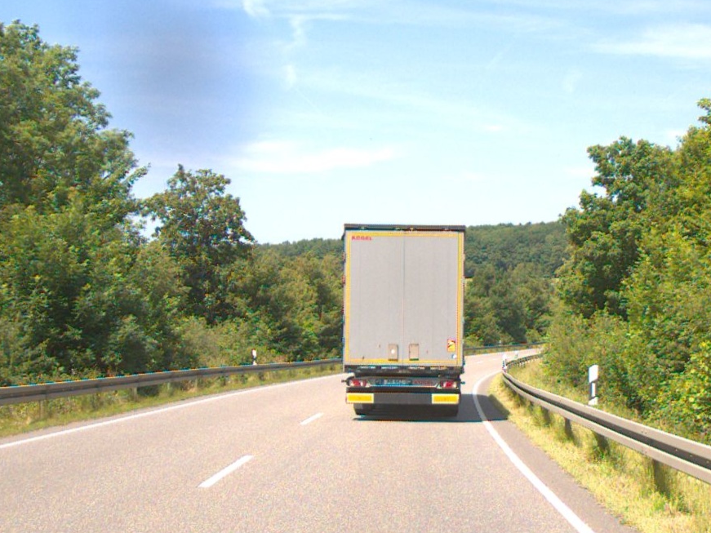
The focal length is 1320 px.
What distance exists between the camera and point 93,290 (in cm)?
4041

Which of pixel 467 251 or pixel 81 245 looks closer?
pixel 467 251

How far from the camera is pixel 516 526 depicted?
11.4 meters

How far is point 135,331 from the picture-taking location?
3904 centimetres

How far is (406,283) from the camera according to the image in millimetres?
26736

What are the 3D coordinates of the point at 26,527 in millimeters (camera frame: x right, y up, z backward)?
(-2785, -2111, -11207)

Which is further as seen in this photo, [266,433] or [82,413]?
[82,413]

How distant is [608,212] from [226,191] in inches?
998

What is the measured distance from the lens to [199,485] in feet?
48.0

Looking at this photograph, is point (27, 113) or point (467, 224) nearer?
point (467, 224)

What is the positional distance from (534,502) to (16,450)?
8794 mm

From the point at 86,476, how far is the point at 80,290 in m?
24.0

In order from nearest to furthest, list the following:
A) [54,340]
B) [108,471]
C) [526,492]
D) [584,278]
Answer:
[526,492], [108,471], [54,340], [584,278]

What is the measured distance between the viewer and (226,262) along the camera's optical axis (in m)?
79.5

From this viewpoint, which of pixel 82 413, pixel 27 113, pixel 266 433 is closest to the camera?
pixel 266 433

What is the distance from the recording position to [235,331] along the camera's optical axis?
7185 centimetres

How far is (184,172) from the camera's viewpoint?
74862 mm

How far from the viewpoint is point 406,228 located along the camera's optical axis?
87.6 ft

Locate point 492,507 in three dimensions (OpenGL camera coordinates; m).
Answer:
(1.36, -2.27, -12.89)

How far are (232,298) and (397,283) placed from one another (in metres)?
48.3

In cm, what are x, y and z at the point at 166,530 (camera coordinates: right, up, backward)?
(-158, -212, -1105)

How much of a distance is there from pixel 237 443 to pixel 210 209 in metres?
54.1

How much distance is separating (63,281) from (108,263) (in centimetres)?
147
